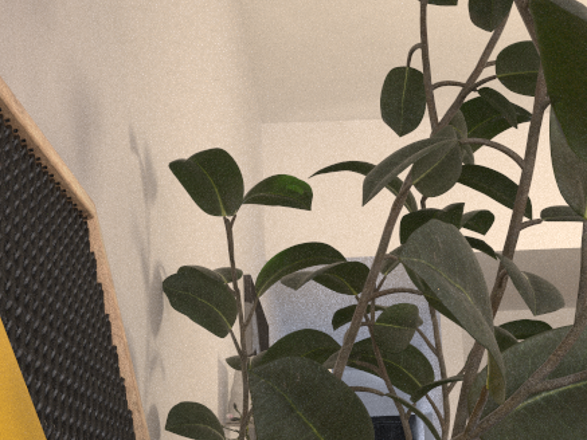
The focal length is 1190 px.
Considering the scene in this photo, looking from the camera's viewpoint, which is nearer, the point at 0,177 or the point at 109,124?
the point at 0,177

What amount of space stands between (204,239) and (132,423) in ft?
6.97

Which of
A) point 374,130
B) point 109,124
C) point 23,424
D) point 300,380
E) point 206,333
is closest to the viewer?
point 23,424

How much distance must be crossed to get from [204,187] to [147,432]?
1109 millimetres

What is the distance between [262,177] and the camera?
268 inches

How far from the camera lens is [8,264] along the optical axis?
101 cm

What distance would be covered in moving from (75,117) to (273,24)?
3.94 metres

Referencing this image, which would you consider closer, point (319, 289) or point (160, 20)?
point (160, 20)

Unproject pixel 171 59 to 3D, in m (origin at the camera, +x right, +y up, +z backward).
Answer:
(-0.30, 0.39, -2.97)

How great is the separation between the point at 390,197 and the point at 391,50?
3.64 ft

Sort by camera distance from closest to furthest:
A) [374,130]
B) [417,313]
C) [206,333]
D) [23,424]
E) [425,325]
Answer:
[23,424]
[417,313]
[206,333]
[374,130]
[425,325]

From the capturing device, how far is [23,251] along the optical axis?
110cm

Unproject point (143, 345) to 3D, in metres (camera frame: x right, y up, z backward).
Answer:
(-0.29, -0.24, -2.32)

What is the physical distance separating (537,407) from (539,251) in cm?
577

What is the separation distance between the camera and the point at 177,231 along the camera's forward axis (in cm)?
293

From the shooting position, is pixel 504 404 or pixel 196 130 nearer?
pixel 504 404

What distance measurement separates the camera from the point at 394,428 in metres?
11.2

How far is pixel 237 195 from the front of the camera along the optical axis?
8.27 ft

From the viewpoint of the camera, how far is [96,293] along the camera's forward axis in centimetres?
144

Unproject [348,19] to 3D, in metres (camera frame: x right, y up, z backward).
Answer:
(0.26, 0.94, -5.63)

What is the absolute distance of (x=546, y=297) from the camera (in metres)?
1.32

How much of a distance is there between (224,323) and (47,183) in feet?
4.20

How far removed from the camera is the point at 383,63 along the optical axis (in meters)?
6.15
